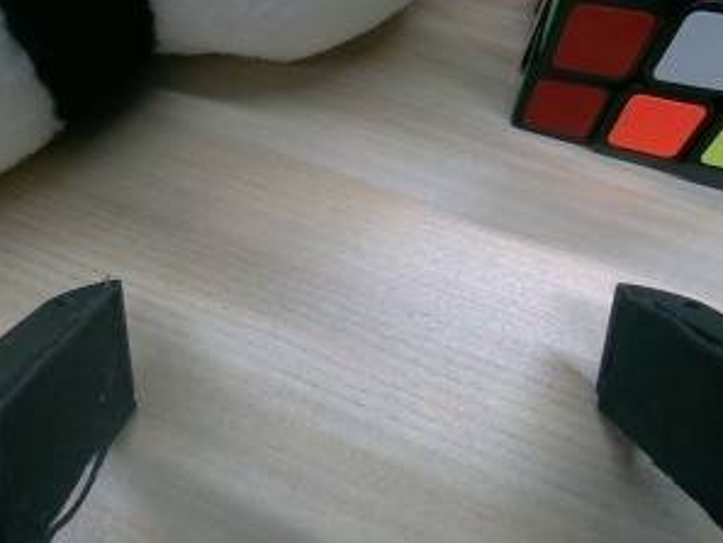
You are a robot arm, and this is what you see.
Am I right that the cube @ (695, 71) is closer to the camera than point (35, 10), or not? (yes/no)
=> no
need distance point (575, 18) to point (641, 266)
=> That's roughly 52 mm.
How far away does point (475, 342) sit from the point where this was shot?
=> The depth is 106 mm.
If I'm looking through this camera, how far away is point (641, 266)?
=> Approximately 116 mm.
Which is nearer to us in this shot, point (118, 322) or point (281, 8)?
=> Point (118, 322) is closer.
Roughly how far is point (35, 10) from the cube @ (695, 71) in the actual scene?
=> I get 116 mm.
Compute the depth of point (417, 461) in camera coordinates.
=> It's about 95 mm away.
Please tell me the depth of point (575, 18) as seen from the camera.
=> The depth is 103 mm.
